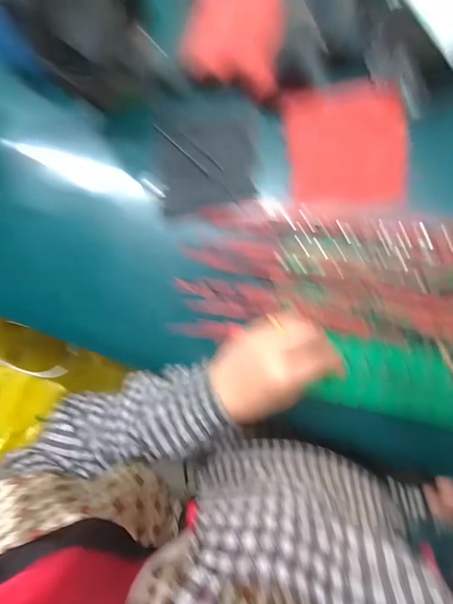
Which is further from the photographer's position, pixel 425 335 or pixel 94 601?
pixel 425 335

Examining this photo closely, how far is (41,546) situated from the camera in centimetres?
20.0

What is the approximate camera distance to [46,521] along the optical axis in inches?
8.25

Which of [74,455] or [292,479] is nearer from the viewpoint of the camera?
[74,455]

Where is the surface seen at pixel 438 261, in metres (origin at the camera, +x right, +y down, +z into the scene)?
(0.220, -0.042, 0.328)

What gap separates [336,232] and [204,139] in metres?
0.19

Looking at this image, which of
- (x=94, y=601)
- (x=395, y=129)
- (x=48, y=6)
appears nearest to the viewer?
(x=94, y=601)

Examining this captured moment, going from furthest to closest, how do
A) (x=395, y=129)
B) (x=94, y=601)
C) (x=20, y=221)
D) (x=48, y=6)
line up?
(x=20, y=221) → (x=395, y=129) → (x=48, y=6) → (x=94, y=601)

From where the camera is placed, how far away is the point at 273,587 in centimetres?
19.2

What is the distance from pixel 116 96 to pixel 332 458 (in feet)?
1.66

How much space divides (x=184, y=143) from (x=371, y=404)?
0.35 m

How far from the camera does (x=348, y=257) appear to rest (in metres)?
0.33

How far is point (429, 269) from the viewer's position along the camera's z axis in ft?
1.07

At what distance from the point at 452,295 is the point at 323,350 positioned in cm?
14.9

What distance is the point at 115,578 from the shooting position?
0.707 feet

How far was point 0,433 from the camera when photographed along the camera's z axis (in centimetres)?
59.9

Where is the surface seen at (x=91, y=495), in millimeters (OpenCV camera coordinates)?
(-106, 153, 230)

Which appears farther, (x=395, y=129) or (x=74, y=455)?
(x=395, y=129)

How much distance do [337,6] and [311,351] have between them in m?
0.36

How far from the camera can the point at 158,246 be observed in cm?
36.3

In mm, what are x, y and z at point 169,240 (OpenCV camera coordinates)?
(-70, -73, 364)

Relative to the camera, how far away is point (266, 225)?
350 mm

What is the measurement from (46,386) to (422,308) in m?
0.66
